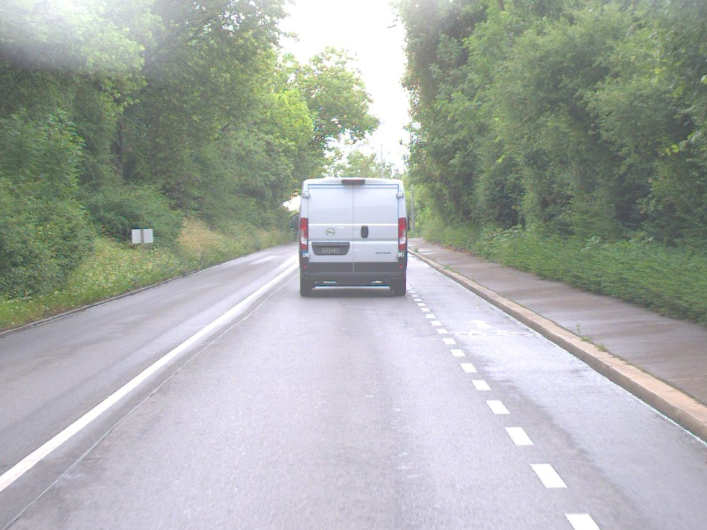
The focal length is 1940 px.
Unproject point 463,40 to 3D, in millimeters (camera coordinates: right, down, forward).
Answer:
(3817, -7781, 67508)

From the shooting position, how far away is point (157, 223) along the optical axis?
55.9 m

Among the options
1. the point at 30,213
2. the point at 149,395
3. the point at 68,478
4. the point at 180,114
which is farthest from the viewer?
the point at 180,114

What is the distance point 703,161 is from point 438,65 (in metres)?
42.6

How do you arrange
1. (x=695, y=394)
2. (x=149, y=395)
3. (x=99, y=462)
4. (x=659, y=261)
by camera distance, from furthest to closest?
1. (x=659, y=261)
2. (x=149, y=395)
3. (x=695, y=394)
4. (x=99, y=462)

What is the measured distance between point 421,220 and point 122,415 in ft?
69.5

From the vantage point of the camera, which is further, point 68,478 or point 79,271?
point 79,271

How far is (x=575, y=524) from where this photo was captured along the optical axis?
31.1 feet

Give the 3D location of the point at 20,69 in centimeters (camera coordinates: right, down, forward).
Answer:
(-678, -394, 3956)

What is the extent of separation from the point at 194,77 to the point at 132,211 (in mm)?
17755

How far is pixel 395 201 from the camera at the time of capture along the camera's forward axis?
1398 inches

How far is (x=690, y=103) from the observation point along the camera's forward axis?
91.0 ft

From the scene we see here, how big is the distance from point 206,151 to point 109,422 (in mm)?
64637

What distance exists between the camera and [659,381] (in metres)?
15.7

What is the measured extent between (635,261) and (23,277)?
10.4 m

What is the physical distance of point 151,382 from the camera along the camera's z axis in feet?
58.0

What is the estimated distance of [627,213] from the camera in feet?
113

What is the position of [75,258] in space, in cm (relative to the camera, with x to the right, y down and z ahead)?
(-501, -12, 3506)

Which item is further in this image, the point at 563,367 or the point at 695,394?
the point at 563,367

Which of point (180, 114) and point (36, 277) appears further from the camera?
point (180, 114)

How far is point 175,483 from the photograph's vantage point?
11.0 m

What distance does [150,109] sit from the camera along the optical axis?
7296 centimetres

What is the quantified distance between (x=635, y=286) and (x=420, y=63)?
43150mm
